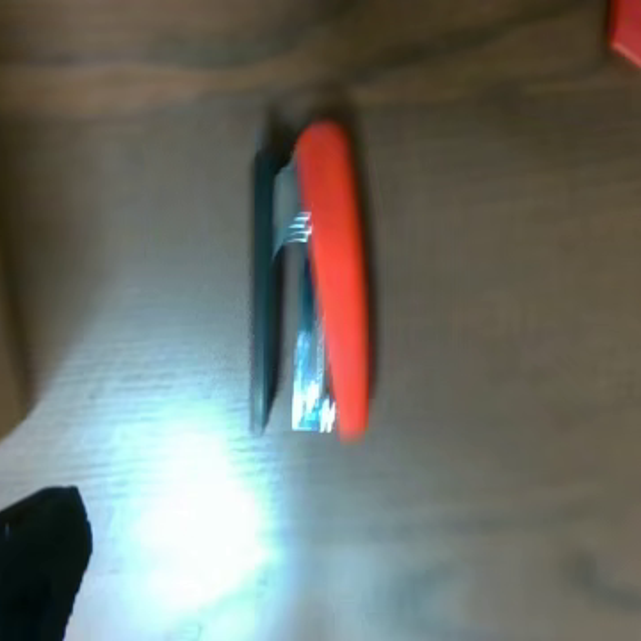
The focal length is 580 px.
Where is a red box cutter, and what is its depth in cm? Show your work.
Pixel: (307, 212)
Endpoints: (310, 125), (310, 430)
Size in the image = 430 - 125 = 305 px
True size ~ 10.2 cm
Distance = focal length * true size / size in the image = 580 * 10.2 / 305 = 19.4 cm
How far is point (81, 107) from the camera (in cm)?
18.7
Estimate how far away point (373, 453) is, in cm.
22.2
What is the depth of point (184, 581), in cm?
22.9
